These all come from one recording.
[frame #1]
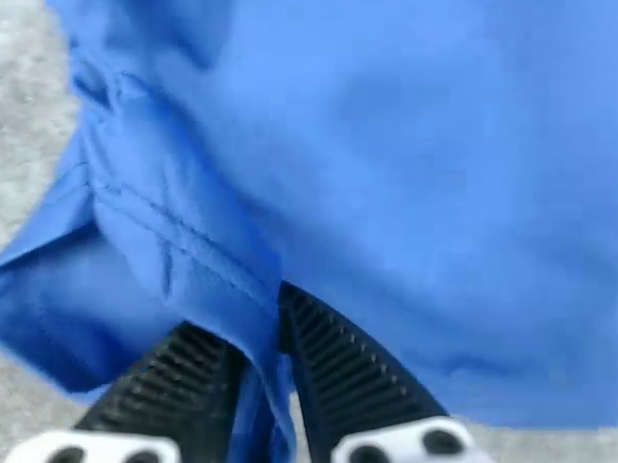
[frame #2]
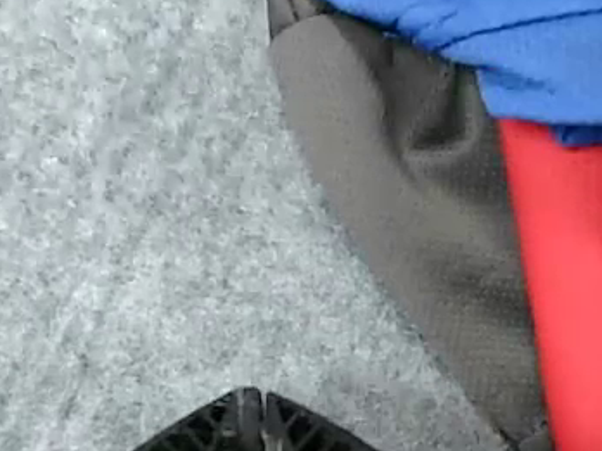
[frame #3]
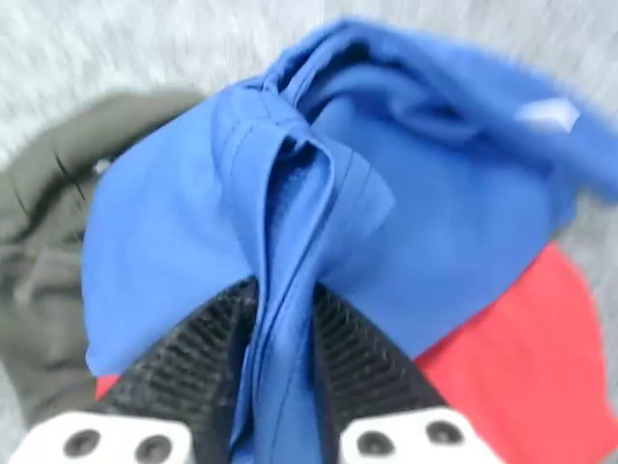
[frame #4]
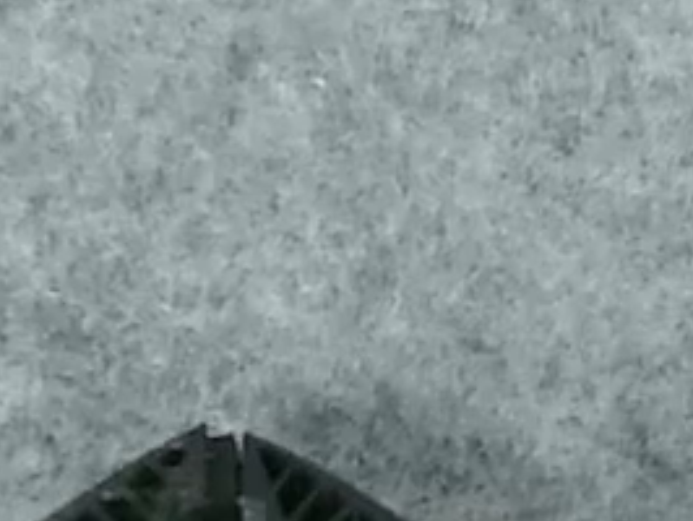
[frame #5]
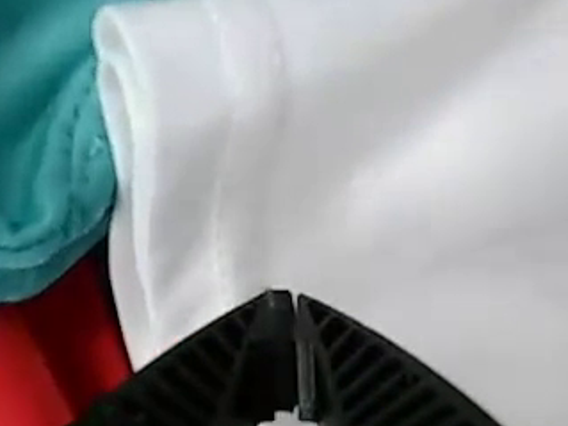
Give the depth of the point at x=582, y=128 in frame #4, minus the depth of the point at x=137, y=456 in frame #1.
0.077 m
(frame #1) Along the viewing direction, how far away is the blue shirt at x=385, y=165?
approx. 0.135 m
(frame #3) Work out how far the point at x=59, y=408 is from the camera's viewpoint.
approx. 0.218 m
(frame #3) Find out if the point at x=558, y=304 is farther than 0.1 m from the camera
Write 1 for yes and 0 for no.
1
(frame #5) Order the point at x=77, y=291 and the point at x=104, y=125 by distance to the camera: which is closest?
the point at x=104, y=125
